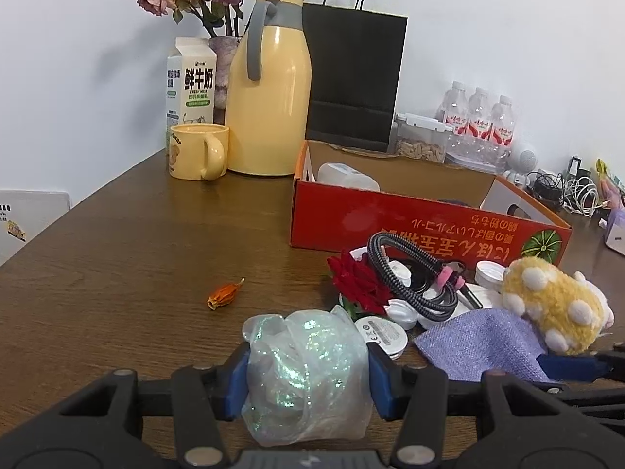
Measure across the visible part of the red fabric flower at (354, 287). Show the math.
Physical span: about 2.8 cm
Endpoints: (343, 295), (374, 274)
Apparent span = sqrt((374 - 343)^2 + (295 - 274)^2) = 37 px
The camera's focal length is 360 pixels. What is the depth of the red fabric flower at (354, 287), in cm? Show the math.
Depth = focal length * physical span / apparent span = 360 * 2.8 / 37 = 27.2 cm
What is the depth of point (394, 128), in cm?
68.3
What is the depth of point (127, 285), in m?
0.27
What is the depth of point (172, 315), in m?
0.25
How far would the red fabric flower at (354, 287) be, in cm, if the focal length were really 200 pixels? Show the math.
Depth = focal length * physical span / apparent span = 200 * 2.8 / 37 = 15.1 cm
